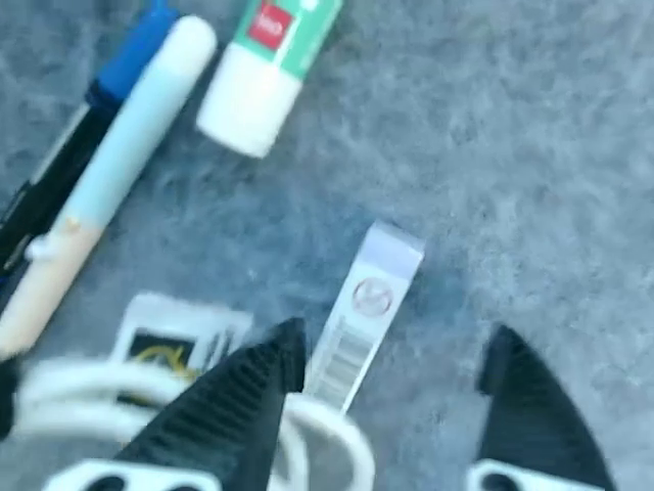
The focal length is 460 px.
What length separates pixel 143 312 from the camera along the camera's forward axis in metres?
0.15

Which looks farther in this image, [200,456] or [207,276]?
[207,276]

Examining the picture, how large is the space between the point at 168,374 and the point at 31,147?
0.08 meters

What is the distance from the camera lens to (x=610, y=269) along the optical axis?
125 millimetres

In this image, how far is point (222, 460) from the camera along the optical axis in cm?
8.0

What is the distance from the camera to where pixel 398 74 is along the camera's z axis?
12.1 centimetres

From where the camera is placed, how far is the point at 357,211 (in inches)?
5.13

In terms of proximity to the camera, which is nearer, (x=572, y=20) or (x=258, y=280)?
(x=572, y=20)

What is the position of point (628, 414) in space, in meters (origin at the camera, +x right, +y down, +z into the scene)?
(0.084, 0.049, 0.133)

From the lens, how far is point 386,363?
0.452 feet

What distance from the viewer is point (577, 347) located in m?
0.13

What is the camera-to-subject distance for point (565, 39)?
114 millimetres

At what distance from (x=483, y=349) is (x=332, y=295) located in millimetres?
46

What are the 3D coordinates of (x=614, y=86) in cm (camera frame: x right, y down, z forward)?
(6.9, -4.0, 11.6)

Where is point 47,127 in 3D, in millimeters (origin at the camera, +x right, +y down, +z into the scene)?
(-85, -35, 135)

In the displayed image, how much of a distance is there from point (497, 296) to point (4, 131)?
15.1cm

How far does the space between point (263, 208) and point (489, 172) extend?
0.209ft

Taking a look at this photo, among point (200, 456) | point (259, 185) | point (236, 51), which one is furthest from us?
point (259, 185)

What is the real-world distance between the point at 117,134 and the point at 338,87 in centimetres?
6.1

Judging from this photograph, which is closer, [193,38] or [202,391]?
[202,391]

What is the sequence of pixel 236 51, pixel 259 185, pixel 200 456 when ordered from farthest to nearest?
1. pixel 259 185
2. pixel 236 51
3. pixel 200 456

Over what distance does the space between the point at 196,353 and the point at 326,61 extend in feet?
0.32

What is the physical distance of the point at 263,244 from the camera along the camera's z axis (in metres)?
0.14
